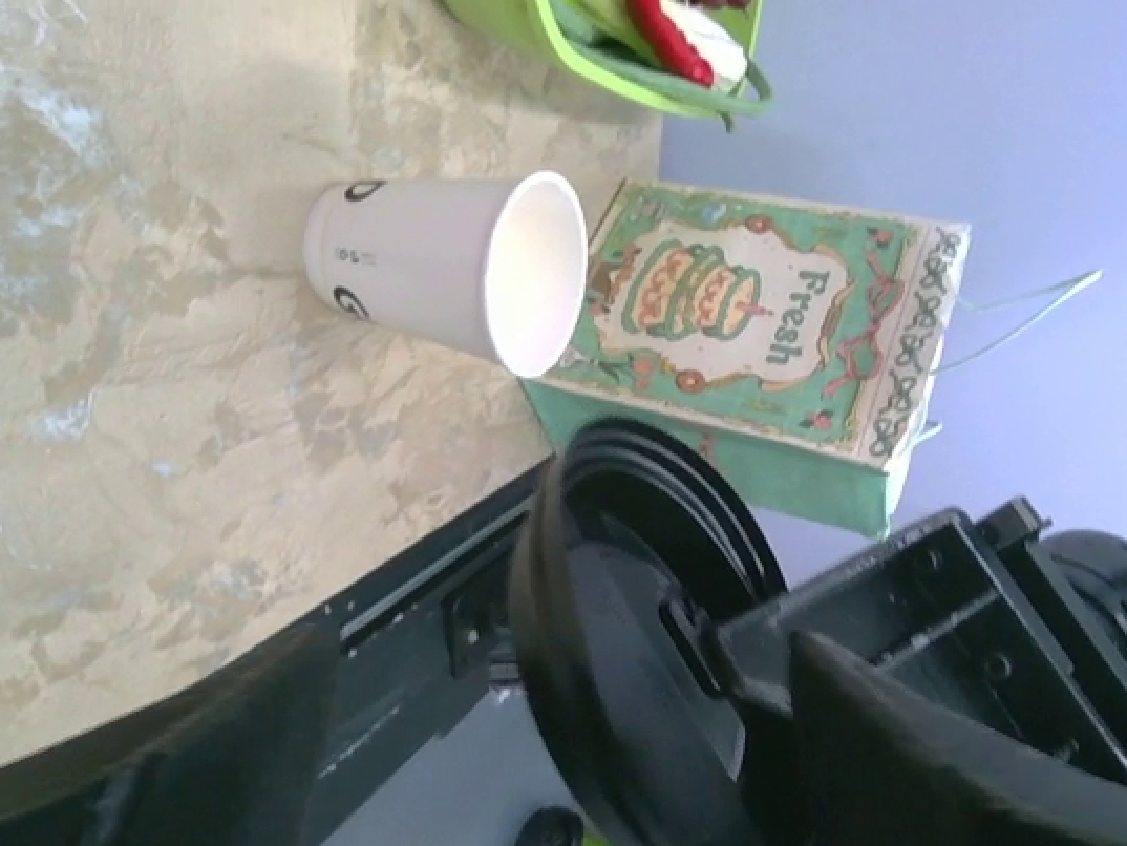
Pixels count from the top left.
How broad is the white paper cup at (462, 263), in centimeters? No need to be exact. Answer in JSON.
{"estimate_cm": 7}
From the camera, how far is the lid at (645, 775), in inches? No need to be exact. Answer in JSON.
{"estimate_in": 5}
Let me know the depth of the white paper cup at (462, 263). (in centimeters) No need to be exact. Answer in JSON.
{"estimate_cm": 33}
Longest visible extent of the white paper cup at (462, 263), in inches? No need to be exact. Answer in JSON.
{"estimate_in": 5}
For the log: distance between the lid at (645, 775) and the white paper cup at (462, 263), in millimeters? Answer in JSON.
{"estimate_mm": 256}
